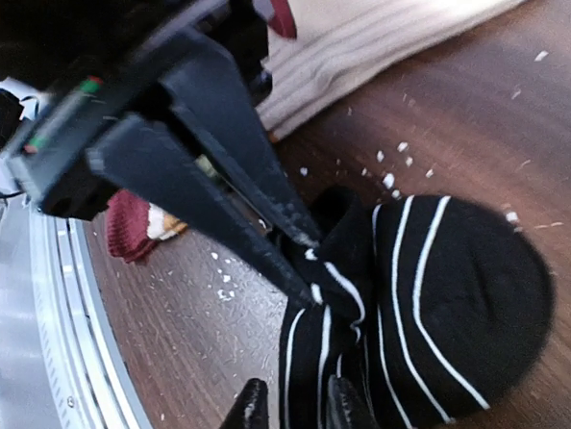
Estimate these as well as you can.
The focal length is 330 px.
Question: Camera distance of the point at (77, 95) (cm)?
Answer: approximately 7.7 centimetres

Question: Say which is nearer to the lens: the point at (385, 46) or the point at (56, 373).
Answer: the point at (385, 46)

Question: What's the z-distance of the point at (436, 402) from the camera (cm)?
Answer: approximately 8.4 centimetres

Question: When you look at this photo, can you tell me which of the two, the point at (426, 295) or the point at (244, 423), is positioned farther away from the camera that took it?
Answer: the point at (426, 295)

